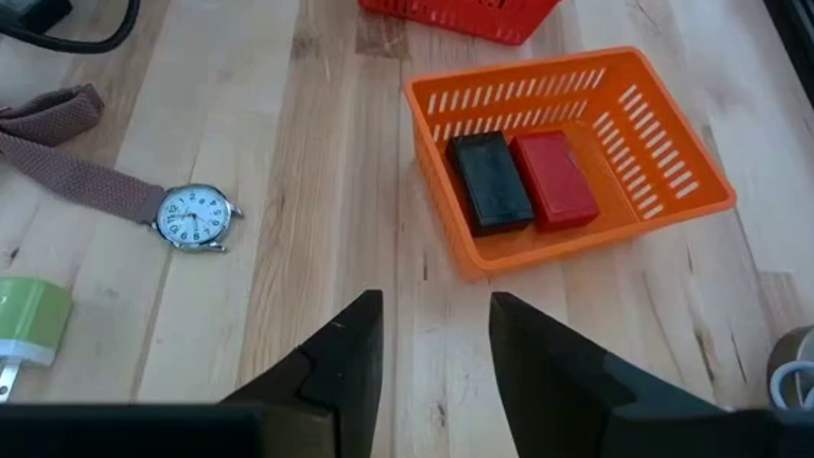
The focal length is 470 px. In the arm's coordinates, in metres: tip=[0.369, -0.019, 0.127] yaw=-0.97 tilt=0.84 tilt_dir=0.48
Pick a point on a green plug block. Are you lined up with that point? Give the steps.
Green plug block: at (18, 322)
Going straight down, the gripper lands at: (376, 397)
Error right in the picture ≈ -0.159 m
Error up in the picture ≈ 0.023 m
Picture right, in the arm's axes = (cos(yaw), sin(yaw)) = (cos(-0.97), sin(-0.97)) = (0.565, -0.825)
Picture up, in the arm's axes = (-sin(yaw), cos(yaw)) = (0.825, 0.565)
Move = error right × picture right + error up × picture up = -0.159 × (0.565, -0.825) + 0.023 × (0.825, 0.565) = (-0.071, 0.144) m
Target = tip + move = (0.369, -0.019) + (-0.071, 0.144) = (0.298, 0.125) m
Distance to move = √((-0.071)² + 0.144²) = 0.161 m
Lined up (within 0.02 m)? 0.161 ≥ 0.02, so no
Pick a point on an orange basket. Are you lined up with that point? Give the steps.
Orange basket: at (653, 140)
Going straight down, the gripper lands at: (376, 397)
Error right in the picture ≈ 0.159 m
Error up in the picture ≈ 0.142 m
Picture right, in the arm's axes = (cos(yaw), sin(yaw)) = (cos(-0.97), sin(-0.97)) = (0.565, -0.825)
Picture up, in the arm's axes = (-sin(yaw), cos(yaw)) = (0.825, 0.565)
Move = error right × picture right + error up × picture up = 0.159 × (0.565, -0.825) + 0.142 × (0.825, 0.565) = (0.207, -0.051) m
Target = tip + move = (0.369, -0.019) + (0.207, -0.051) = (0.576, -0.070) m
Distance to move = √(0.207² + (-0.051)²) = 0.213 m
Lined up (within 0.02 m)? 0.213 ≥ 0.02, so no
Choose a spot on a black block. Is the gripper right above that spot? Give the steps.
Black block: at (492, 181)
Going straight down, the gripper lands at: (376, 397)
Error right in the picture ≈ 0.064 m
Error up in the picture ≈ 0.118 m
Picture right, in the arm's axes = (cos(yaw), sin(yaw)) = (cos(-0.97), sin(-0.97)) = (0.565, -0.825)
Picture up, in the arm's axes = (-sin(yaw), cos(yaw)) = (0.825, 0.565)
Move = error right × picture right + error up × picture up = 0.064 × (0.565, -0.825) + 0.118 × (0.825, 0.565) = (0.134, 0.014) m
Target = tip + move = (0.369, -0.019) + (0.134, 0.014) = (0.503, -0.005) m
Distance to move = √(0.134² + 0.014²) = 0.135 m
Lined up (within 0.02 m)? 0.135 ≥ 0.02, so no
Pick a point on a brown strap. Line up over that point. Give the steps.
Brown strap: at (90, 178)
Going straight down, the gripper lands at: (376, 397)
Error right in the picture ≈ -0.160 m
Error up in the picture ≈ 0.108 m
Picture right, in the arm's axes = (cos(yaw), sin(yaw)) = (cos(-0.97), sin(-0.97)) = (0.565, -0.825)
Picture up, in the arm's axes = (-sin(yaw), cos(yaw)) = (0.825, 0.565)
Move = error right × picture right + error up × picture up = -0.160 × (0.565, -0.825) + 0.108 × (0.825, 0.565) = (-0.001, 0.193) m
Target = tip + move = (0.369, -0.019) + (-0.001, 0.193) = (0.368, 0.174) m
Distance to move = √((-0.001)² + 0.193²) = 0.193 m
Already lined up (within 0.02 m)? 0.193 ≥ 0.02, so no
